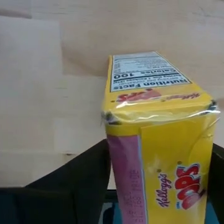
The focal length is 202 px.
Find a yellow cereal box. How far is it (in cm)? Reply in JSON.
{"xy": [160, 143], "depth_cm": 8.0}
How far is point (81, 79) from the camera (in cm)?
19.3
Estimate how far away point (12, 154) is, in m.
0.22
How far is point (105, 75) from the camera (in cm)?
19.3
